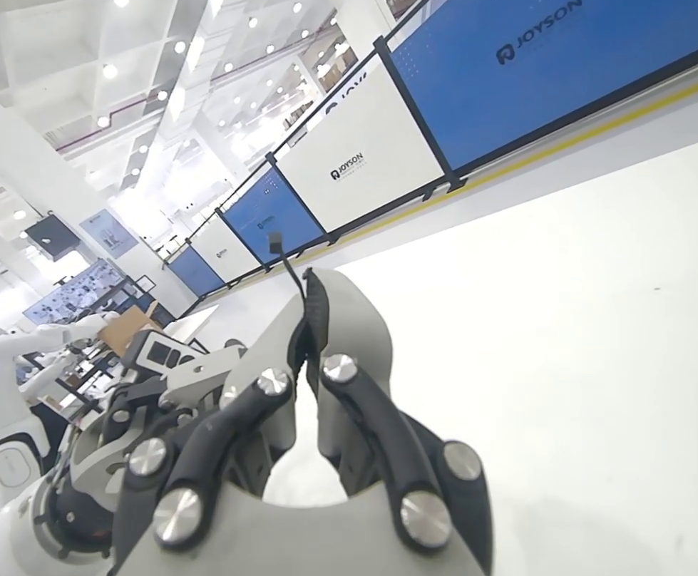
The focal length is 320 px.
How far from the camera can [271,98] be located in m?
5.684

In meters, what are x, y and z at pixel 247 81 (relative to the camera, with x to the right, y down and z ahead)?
(-1.780, -3.555, 5.407)

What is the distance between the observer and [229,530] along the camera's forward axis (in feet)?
0.180

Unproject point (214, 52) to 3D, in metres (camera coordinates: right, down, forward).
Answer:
(-2.008, -3.498, 4.641)

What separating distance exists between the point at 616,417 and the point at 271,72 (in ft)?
22.250

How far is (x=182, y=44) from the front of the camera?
170.65 inches

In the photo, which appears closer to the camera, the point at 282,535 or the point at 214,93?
the point at 282,535

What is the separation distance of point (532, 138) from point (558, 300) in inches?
86.64

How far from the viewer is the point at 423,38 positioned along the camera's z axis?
6.407 feet

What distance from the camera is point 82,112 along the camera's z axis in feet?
12.911

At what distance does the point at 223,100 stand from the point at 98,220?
126.81 inches

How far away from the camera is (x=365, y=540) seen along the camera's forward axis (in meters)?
0.055

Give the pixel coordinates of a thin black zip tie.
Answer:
(277,242)

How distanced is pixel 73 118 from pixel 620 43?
17.830 feet

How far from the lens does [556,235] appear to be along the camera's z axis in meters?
0.388

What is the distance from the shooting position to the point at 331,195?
2929 mm

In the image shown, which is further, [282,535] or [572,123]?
[572,123]
